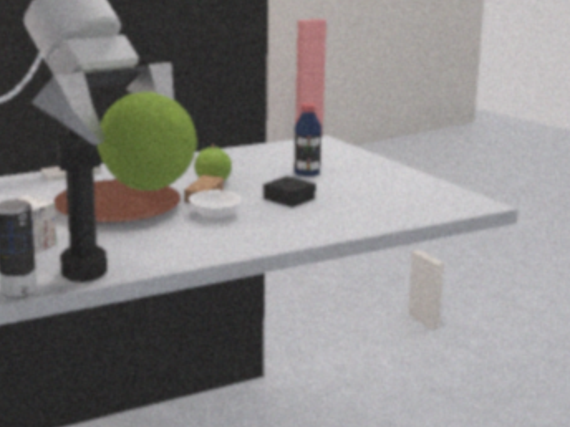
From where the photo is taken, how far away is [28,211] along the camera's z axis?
3.123ft

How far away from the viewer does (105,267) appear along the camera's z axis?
105.8 cm

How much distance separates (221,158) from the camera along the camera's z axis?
4.790 feet

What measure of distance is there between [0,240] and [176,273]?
10.75 inches

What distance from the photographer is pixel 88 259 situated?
1.035 meters

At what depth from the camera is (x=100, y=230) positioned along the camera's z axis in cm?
122.9

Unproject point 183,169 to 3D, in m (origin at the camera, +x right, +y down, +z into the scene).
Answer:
(-0.080, -0.034, 0.559)

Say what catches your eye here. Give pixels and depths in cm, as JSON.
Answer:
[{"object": "plate", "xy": [125, 201], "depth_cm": 136.5}, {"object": "can", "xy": [15, 247], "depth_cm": 95.1}]

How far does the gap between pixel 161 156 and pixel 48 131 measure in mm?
1427

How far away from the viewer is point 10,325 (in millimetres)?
1968

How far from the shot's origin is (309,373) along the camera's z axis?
8.345ft

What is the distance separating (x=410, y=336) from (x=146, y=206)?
1.695 metres

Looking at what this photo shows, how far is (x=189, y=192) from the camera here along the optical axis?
1.372m

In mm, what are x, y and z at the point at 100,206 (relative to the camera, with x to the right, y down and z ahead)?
(-352, -10, 1334)
